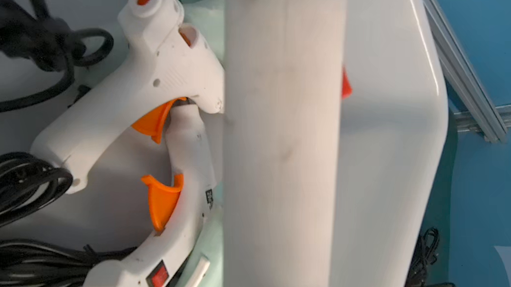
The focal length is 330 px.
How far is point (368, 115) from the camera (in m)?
0.311
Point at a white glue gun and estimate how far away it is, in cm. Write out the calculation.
Pixel: (170, 68)
Edges: (35, 139), (202, 35)
Apparent span = √((202 - 35)² + (139 - 35)²) = 197 px
True span ≈ 9.0 cm
Depth = focal length × true span / apparent span = 330 × 9.0 / 197 = 15.1 cm
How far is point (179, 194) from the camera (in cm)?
18.8
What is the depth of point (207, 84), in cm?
18.8
